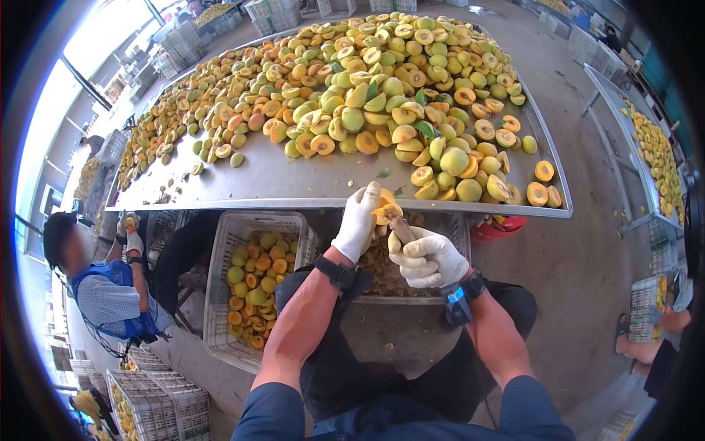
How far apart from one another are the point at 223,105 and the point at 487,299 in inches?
38.46

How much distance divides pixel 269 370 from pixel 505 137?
72.1 centimetres

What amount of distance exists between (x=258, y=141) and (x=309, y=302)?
1.810 ft

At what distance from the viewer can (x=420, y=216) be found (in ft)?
2.54

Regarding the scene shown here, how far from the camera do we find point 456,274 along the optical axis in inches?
13.18

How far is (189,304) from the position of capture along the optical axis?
879 millimetres

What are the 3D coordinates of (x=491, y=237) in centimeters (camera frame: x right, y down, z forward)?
(44.5, 3.3, 67.0)

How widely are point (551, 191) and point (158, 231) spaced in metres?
1.63

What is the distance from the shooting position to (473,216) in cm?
58.8

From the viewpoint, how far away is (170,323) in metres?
0.61

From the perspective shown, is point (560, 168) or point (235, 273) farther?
point (235, 273)

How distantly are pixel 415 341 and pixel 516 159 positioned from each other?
2.307 feet

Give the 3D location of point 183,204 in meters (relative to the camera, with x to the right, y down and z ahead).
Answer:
(-0.618, -0.081, 0.607)

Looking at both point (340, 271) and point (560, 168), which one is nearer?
point (340, 271)

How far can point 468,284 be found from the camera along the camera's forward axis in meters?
0.32

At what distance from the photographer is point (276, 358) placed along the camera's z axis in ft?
0.93

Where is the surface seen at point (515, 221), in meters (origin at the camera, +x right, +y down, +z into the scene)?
(0.478, -0.020, 0.575)

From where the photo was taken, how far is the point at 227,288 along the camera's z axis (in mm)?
724

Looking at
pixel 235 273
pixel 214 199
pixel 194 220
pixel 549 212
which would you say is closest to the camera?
pixel 549 212

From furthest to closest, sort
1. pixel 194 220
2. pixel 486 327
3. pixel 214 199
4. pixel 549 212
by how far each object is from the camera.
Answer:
pixel 194 220, pixel 214 199, pixel 549 212, pixel 486 327

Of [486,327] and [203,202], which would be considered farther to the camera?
[203,202]

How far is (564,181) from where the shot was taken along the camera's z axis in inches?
15.80

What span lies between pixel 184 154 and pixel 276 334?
0.86 metres
